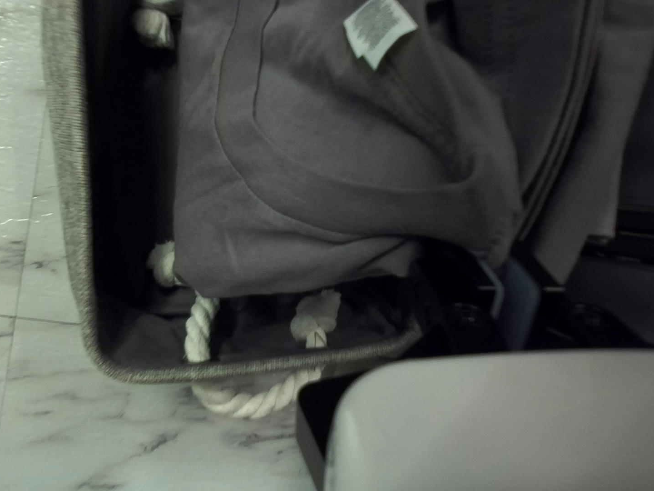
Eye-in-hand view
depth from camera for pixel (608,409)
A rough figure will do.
About 7 cm
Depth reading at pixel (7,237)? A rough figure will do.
About 31 cm
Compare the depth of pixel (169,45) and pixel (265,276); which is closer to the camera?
Pixel (265,276)
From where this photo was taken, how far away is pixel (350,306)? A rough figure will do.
About 33 cm
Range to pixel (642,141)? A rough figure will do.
About 46 cm
